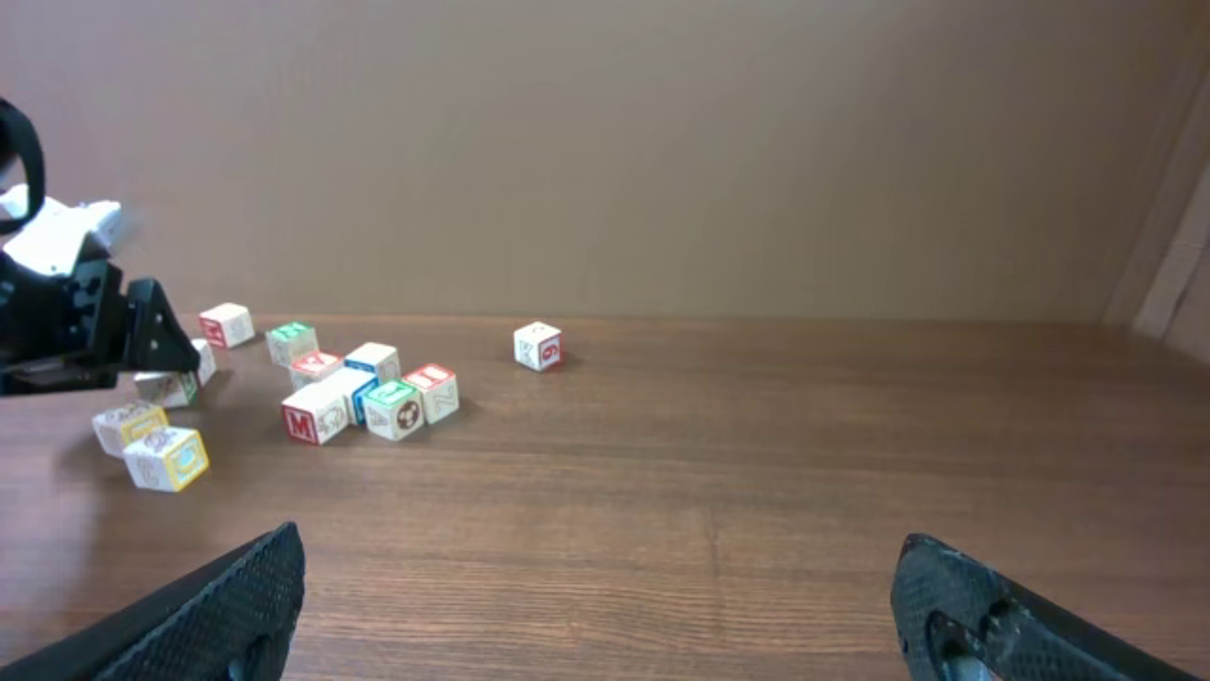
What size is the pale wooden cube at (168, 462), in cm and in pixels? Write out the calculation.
Physical span ≈ 4.1 cm
Opposite edges: (153, 431), (182, 489)
Span in pixels = √((182 − 153)² + (489 − 431)²) = 65 px
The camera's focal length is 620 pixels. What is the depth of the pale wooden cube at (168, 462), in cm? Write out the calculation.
Depth = focal length × physical span ÷ span in pixels = 620 × 4.1 ÷ 65 = 39.1 cm
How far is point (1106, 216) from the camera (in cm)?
59.1
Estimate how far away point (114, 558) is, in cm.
33.4
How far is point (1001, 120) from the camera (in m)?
0.556
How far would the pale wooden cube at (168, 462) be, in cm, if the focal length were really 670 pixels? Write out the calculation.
Depth = focal length × physical span ÷ span in pixels = 670 × 4.1 ÷ 65 = 42.3 cm
